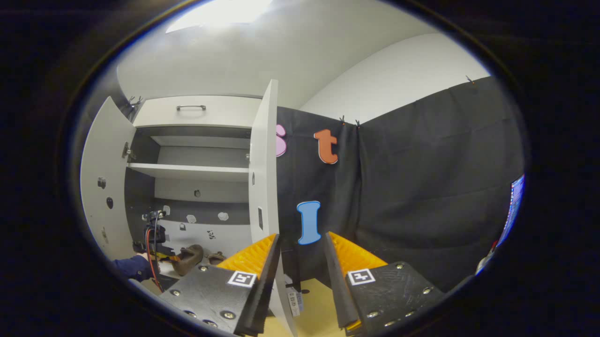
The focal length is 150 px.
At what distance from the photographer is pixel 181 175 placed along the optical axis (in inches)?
17.36

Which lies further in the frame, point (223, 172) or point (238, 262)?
point (223, 172)

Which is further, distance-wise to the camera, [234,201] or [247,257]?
[234,201]

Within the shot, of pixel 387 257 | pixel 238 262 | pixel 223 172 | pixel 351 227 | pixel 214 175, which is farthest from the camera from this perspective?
pixel 351 227

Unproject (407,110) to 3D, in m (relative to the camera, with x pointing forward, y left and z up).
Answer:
(0.778, -0.758, 0.493)

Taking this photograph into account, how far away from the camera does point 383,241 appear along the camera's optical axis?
747mm

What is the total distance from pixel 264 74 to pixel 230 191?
1.79 metres

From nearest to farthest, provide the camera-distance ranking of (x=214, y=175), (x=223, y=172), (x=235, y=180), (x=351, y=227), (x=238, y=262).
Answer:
(x=238, y=262), (x=223, y=172), (x=214, y=175), (x=235, y=180), (x=351, y=227)

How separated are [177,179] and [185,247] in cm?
37.0

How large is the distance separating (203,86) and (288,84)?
1.23 meters

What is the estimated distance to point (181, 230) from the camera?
0.48 metres

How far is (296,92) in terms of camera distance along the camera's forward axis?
2000 millimetres

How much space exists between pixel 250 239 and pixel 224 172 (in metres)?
0.43

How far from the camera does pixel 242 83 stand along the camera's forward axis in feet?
5.26

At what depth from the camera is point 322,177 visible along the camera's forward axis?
3.004 ft

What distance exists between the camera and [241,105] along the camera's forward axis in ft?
1.50

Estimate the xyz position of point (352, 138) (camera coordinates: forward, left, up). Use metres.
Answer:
(1.115, -0.419, 0.302)

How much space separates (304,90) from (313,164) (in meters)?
1.71

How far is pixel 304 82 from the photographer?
177.3cm

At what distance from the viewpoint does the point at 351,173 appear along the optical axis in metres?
1.00

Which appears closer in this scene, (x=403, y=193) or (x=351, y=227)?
(x=403, y=193)

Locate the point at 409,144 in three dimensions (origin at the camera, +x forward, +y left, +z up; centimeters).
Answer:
(75.4, -69.5, 19.7)

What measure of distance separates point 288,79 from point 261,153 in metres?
2.03
